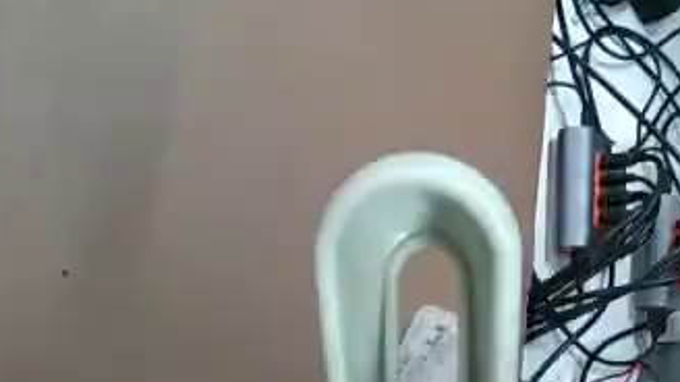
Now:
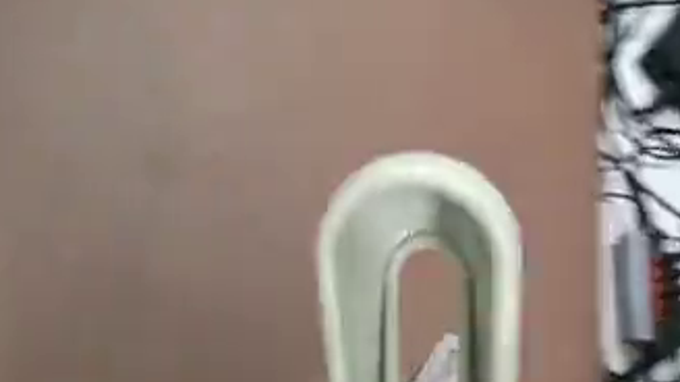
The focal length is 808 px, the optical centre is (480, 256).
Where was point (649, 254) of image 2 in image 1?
[592, 152]
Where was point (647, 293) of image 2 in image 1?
[585, 195]
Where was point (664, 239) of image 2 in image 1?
[610, 143]
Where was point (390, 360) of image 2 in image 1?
moved
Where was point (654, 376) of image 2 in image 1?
[583, 291]
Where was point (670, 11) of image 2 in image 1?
out of view
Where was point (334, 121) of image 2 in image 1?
out of view
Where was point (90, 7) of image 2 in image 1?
out of view
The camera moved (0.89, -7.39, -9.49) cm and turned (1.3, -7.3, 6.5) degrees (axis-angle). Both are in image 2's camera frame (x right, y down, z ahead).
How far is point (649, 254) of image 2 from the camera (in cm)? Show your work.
Match in image 1: (592, 152)
Lens distortion: small
Without the rotation = (592, 152) rotated by (-1.3, 7.3, -6.5) degrees = (687, 150)
Disparity in y = 150 − 254 = -104 px
Pixels from centre = 150 − 256 = -106 px
Depth = (focal length × move down − pixels from centre × move ahead) ÷ disparity = (808 × (-7.39) − (-106) × (-9.49)) ÷ (-104) = (-5971.12 − 1005.94) ÷ (-104) = -6977.06 ÷ (-104) = 67.1 cm
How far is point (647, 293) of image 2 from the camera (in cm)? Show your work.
Match in image 1: (585, 195)
Lens distortion: small
Without the rotation = (585, 195) rotated by (-1.3, 7.3, -6.5) degrees = (685, 194)
Disparity in y = 194 − 293 = -99 px
Pixels from centre = 194 − 256 = -62 px
Depth = (focal length × move down − pixels from centre × move ahead) ÷ disparity = (808 × (-7.39) − (-62) × (-9.49)) ÷ (-99) = (-5971.12 − 588.38) ÷ (-99) = -6559.5 ÷ (-99) = 66.3 cm
